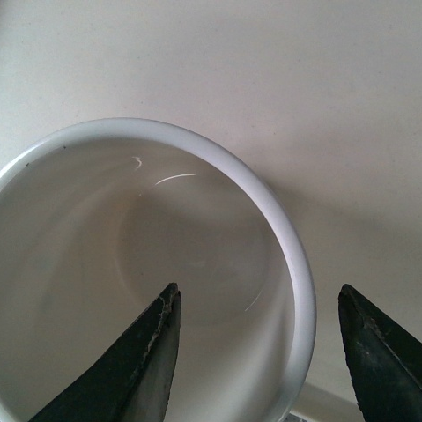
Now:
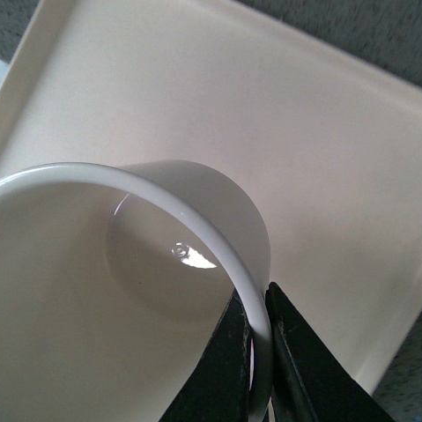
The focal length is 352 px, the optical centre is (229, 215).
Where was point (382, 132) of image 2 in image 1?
out of view
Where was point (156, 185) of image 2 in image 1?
moved
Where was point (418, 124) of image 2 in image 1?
out of view
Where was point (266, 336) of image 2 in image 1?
on the gripper
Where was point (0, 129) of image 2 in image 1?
out of view
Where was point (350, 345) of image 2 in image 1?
out of view
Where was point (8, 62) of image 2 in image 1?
out of view
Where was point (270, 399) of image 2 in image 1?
on the gripper
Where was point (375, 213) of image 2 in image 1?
out of view
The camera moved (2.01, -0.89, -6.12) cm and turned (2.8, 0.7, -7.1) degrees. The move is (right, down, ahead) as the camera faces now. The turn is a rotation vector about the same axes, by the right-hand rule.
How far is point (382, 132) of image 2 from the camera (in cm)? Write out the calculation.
In image 1: out of view, so can't triangulate
Depth ≈ 21.5 cm
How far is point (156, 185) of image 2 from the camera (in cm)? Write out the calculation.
In image 1: it moved, so can't triangulate
Depth ≈ 7.4 cm
